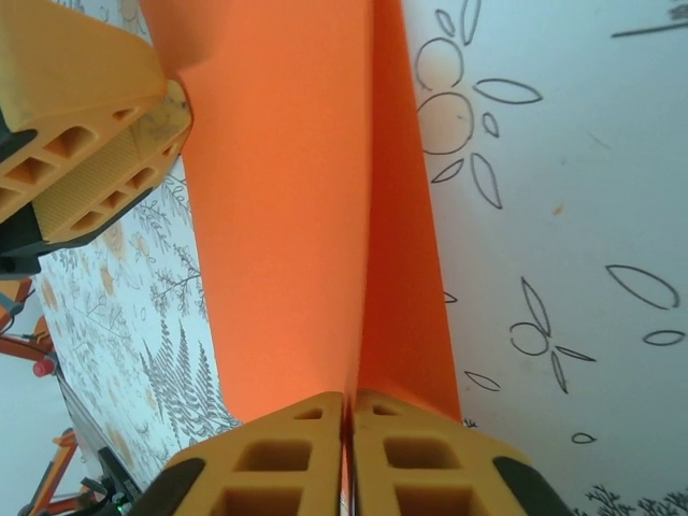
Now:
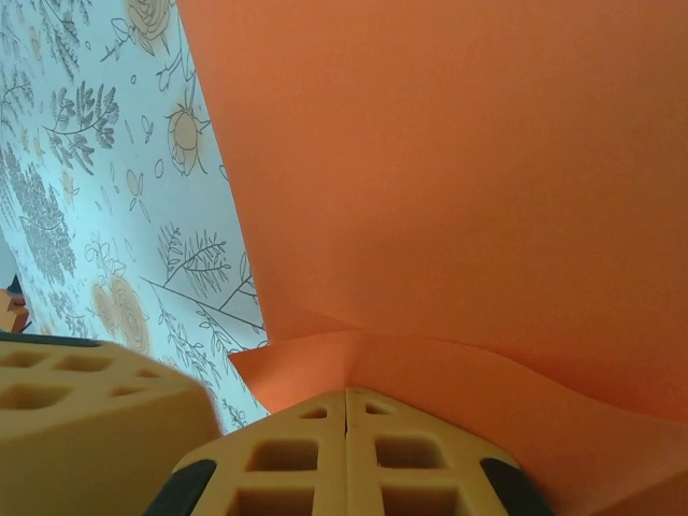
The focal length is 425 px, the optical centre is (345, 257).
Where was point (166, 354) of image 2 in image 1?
[133, 231]
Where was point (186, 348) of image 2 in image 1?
[146, 213]
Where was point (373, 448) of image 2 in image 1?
on the gripper
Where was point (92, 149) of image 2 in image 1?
hidden
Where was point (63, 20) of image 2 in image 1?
out of view
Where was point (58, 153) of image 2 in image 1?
hidden
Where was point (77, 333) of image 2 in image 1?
[70, 266]
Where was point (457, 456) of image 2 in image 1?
on the gripper
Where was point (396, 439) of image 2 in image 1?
on the gripper
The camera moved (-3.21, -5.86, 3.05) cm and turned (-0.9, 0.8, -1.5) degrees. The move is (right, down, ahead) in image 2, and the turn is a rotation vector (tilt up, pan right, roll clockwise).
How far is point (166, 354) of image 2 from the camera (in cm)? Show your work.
Same point in image 1: (133, 231)
Lens distortion: small
Corrected for the turn = (133, 231) rotated by (0.9, -0.8, 1.5) degrees = (126, 218)
Shift in y = 218 - 354 = -136 px
Pixels from centre = 218 - 257 = -39 px
Depth = (focal length × move down - pixels from centre × move ahead) / shift = (425 × (-5.86) - (-39) × 3.05) / (-136) = (-2490.5 - (-118.95)) / (-136) = -2371.55 / (-136) = 17.4 cm
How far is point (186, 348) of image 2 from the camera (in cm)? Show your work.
Same point in image 1: (146, 213)
Lens distortion: small
Corrected for the turn = (146, 213) rotated by (0.9, -0.8, 1.5) degrees = (140, 201)
Shift in y = 201 - 348 = -147 px
Pixels from centre = 201 - 257 = -56 px
Depth = (focal length × move down - pixels from centre × move ahead) / shift = (425 × (-5.86) - (-56) × 3.05) / (-147) = (-2490.5 - (-170.8)) / (-147) = -2319.7 / (-147) = 15.8 cm
